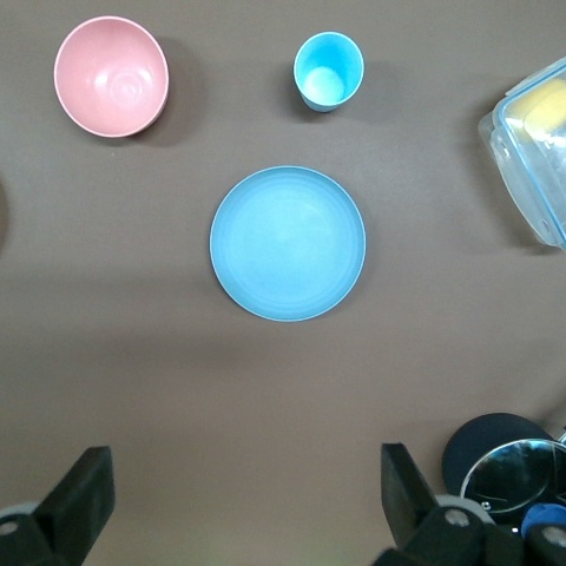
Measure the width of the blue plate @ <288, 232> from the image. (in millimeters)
200 millimeters.
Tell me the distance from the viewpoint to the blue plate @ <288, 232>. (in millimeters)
596 millimeters.
